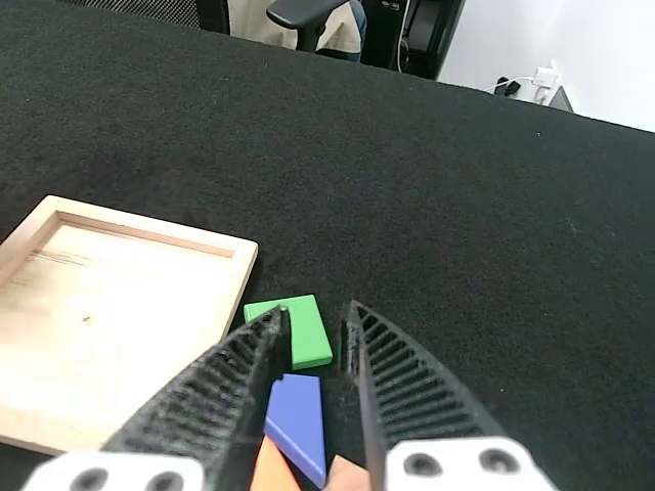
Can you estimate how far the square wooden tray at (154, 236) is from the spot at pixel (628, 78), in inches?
34.9 in

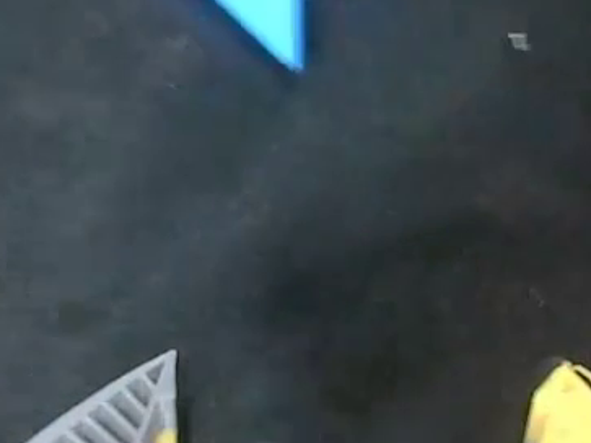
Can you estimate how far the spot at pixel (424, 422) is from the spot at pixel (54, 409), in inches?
3.1 in

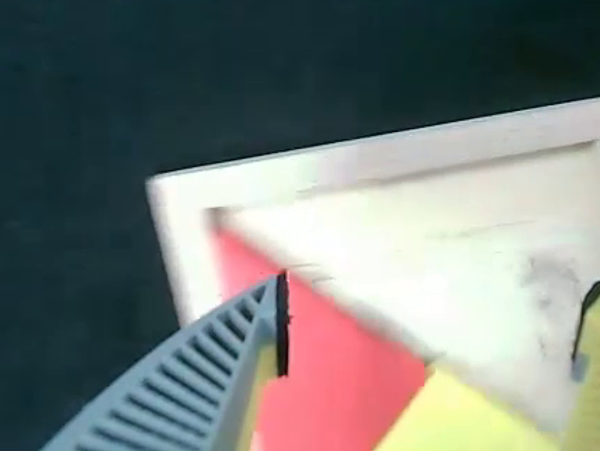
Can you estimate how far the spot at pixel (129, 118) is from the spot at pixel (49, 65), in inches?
0.9 in

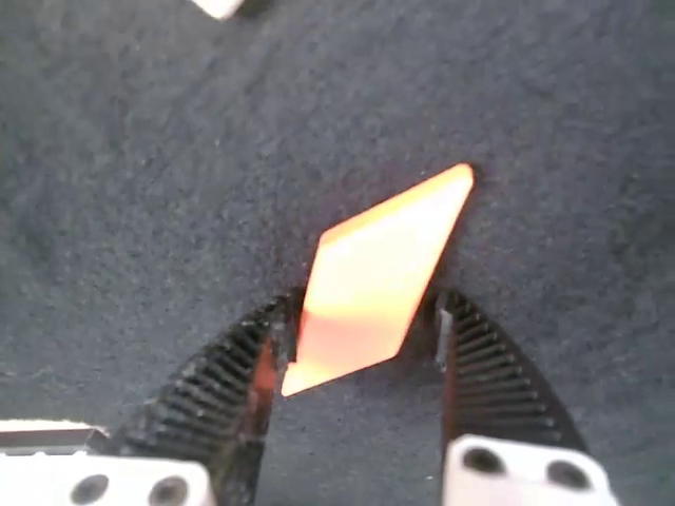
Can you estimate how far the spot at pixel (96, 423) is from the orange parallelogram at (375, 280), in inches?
4.2 in

